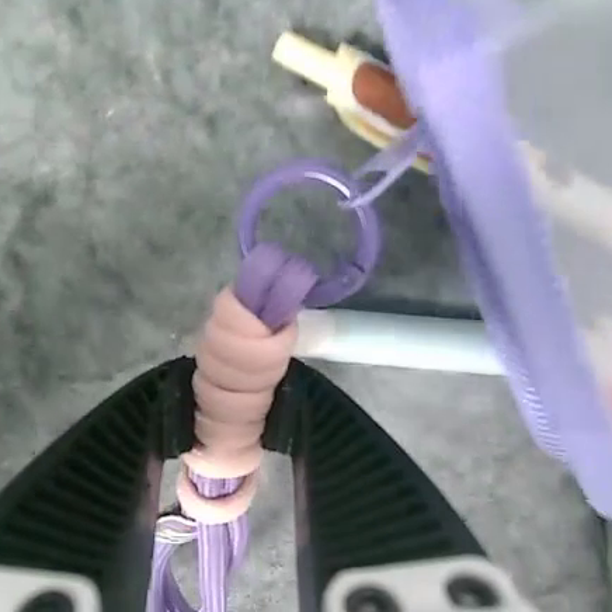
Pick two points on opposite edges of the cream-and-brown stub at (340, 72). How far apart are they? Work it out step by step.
True span ≈ 2.7 cm
Opposite edges: (298, 34), (404, 130)
Span in pixels = √((404 - 298)² + (130 - 34)²) = 143 px
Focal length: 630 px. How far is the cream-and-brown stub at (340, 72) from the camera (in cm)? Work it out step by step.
Distance = focal length · true span / span in pixels = 630 · 2.7 / 143 = 11.9 cm
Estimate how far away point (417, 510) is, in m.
0.083
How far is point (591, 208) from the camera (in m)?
0.136
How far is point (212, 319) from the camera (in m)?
0.111
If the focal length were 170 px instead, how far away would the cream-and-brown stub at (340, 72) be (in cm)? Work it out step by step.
Distance = focal length · true span / span in pixels = 170 · 2.7 / 143 = 3.2 cm
